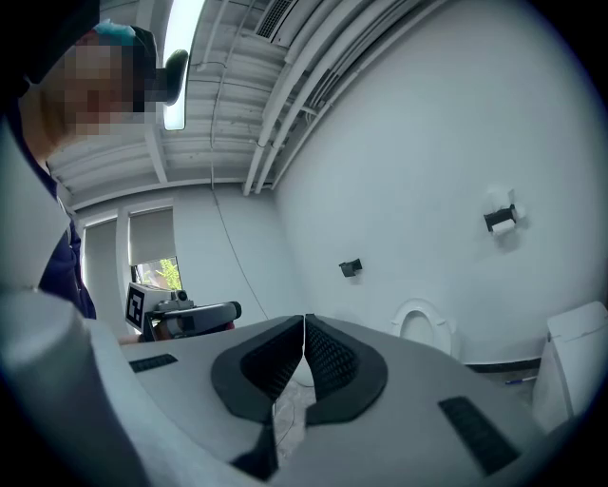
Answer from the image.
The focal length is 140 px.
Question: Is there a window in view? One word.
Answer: Yes

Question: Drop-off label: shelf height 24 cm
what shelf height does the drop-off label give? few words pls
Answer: 24 cm

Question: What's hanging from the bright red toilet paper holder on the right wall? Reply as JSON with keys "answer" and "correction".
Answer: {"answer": "a white paper roll", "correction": "the holder is black, not bright red"}

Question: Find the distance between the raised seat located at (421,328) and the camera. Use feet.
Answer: 1.8 feet

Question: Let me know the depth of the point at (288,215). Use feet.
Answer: 6.6 feet

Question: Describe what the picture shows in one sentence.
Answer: A fisheye view past a gripper's grey body and black textured jaws into a white-walled bathroom with a toilet, with a person whose face is blurred leaning in at the upper left.

